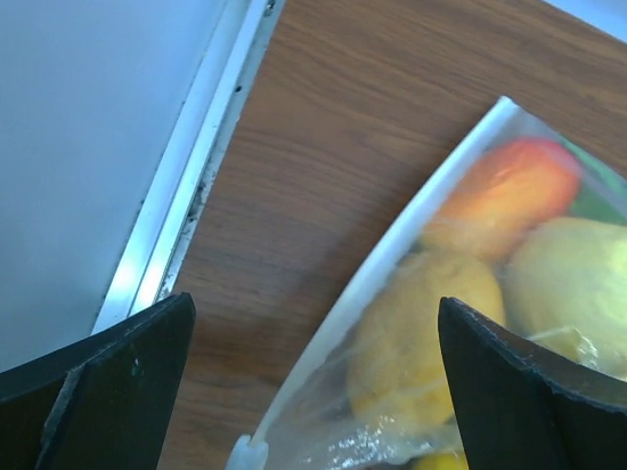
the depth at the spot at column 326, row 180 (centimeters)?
The spot at column 326, row 180 is at a depth of 25.4cm.
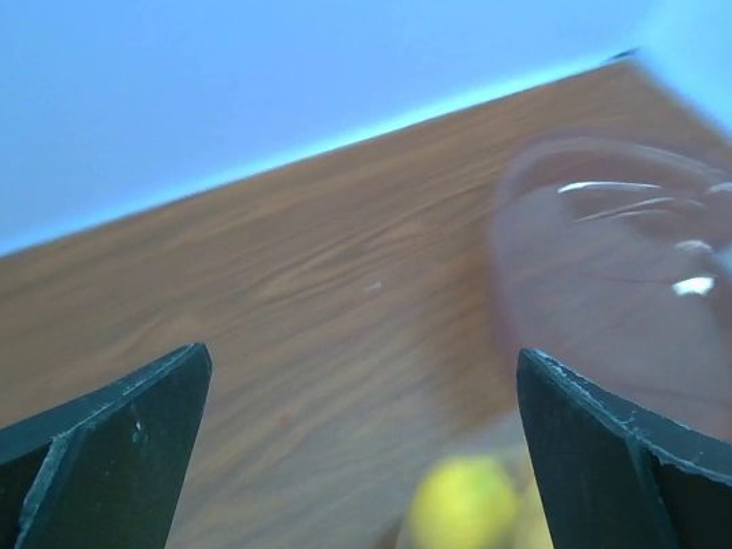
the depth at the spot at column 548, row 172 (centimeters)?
The spot at column 548, row 172 is at a depth of 63.5cm.
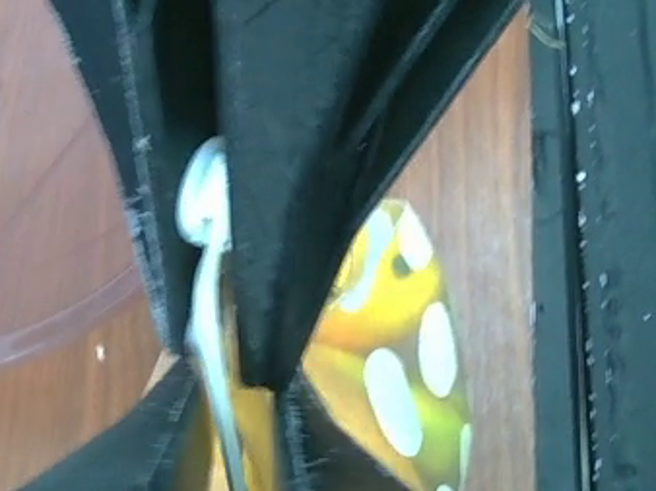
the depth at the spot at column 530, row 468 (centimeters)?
The spot at column 530, row 468 is at a depth of 37.9cm.
